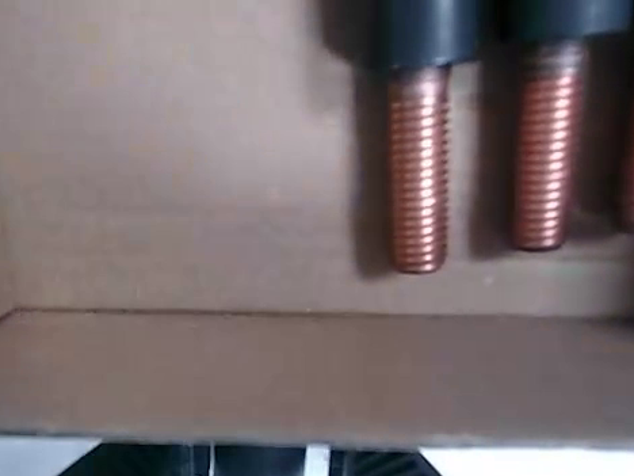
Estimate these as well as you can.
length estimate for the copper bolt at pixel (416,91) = 0.034 m.
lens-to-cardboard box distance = 0.116 m.
